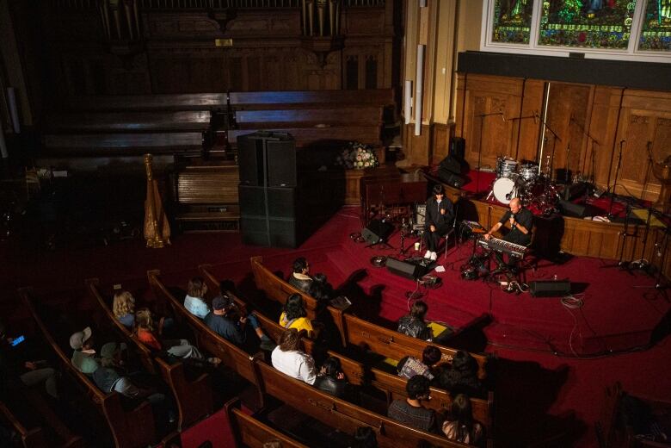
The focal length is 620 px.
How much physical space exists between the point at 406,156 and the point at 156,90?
228 inches

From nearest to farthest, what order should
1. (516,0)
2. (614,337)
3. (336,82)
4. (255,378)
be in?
(255,378)
(614,337)
(516,0)
(336,82)

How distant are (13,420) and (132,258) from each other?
4617mm

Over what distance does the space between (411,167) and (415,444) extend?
25.5ft

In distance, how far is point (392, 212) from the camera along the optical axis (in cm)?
1119

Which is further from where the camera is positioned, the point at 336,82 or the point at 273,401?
the point at 336,82

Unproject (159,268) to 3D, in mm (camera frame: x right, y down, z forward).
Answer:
(-2731, 688, 9555)

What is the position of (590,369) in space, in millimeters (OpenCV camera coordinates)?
(3072, 1746, 7414)

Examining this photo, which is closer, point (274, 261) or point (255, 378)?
point (255, 378)

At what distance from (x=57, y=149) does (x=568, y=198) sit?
376 inches

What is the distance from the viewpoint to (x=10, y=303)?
344 inches

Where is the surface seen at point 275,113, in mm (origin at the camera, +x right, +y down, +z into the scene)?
(-1252, -2315, 12891)

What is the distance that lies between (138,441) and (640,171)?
891 centimetres

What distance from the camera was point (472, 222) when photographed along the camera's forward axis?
939 cm

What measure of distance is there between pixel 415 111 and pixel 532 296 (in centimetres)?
521

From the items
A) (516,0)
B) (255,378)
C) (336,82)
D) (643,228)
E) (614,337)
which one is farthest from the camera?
(336,82)

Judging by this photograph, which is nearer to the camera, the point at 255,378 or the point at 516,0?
the point at 255,378

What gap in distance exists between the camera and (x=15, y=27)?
39.4 ft

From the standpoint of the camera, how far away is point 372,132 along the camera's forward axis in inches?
497

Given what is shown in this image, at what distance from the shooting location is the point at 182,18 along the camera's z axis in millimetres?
13344

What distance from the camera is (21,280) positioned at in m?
9.20

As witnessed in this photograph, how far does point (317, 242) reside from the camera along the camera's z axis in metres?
10.5

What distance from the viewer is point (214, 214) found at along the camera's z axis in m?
10.8
